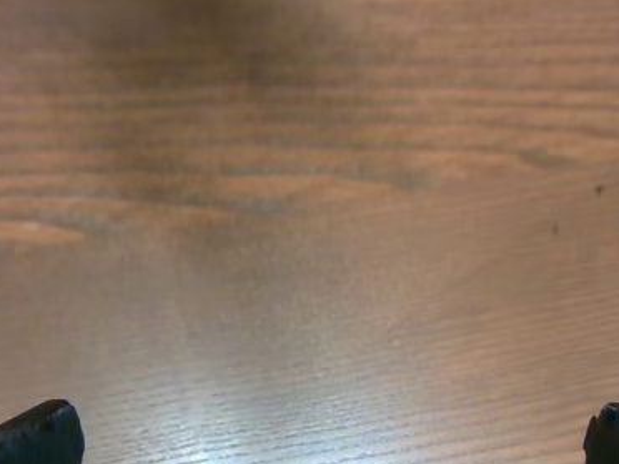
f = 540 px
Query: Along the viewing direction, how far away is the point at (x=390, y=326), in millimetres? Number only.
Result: 292
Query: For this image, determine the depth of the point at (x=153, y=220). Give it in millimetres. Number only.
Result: 278
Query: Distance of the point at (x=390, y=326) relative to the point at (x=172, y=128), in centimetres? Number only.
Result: 15.5
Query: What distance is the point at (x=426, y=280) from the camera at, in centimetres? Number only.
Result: 29.7
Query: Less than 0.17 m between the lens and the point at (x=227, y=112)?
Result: no
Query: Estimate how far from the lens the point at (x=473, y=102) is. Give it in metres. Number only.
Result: 0.308
